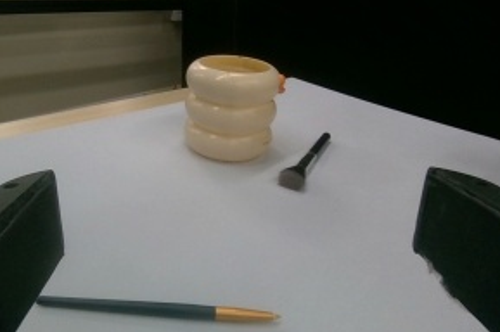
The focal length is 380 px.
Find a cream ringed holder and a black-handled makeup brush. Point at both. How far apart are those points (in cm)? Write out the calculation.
Cream ringed holder: pixel (230, 108), depth ≈ 38.3 cm
Black-handled makeup brush: pixel (305, 161), depth ≈ 40.3 cm
Difference across the image ≈ 9.8 cm
Depth difference = 40.3 - 38.3 = 2.0 cm
Straight-line distance = √(difference across the image² + depth difference²) = √(9.8² + 2.0²) = 10.0 cm
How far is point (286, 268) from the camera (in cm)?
27.5
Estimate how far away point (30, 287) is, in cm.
7.4
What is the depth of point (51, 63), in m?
1.53
